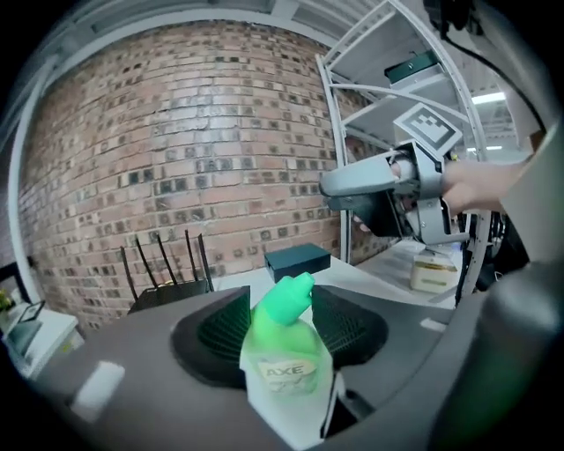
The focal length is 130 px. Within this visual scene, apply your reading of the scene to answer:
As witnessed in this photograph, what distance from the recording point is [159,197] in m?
0.383

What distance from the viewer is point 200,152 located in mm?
419

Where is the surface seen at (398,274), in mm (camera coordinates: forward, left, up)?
(571, -645, -287)

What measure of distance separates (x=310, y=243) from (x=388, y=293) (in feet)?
1.260

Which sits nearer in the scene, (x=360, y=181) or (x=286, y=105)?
(x=360, y=181)

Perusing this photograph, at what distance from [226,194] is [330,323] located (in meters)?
0.503

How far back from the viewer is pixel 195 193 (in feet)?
1.422

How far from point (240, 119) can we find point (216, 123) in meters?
0.098

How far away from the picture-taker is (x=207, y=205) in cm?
45.6

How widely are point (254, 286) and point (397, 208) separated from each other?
0.456m

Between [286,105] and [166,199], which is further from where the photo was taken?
[286,105]

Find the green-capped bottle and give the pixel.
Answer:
(284,339)

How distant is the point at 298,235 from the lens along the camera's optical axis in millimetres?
613

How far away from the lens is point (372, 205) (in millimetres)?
175

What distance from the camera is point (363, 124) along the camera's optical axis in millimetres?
556

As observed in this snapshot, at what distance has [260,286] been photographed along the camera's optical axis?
43.6 cm

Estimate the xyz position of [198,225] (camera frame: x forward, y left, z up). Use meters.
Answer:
(0.452, 0.311, -0.009)
